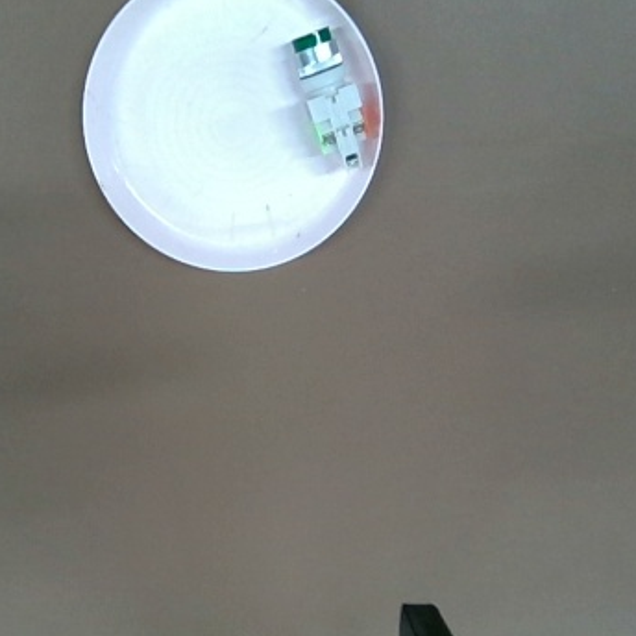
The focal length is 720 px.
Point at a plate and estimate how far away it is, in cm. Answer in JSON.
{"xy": [209, 163], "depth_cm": 46.5}
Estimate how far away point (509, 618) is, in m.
0.612
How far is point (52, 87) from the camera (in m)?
0.448
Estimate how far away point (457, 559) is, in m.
0.587
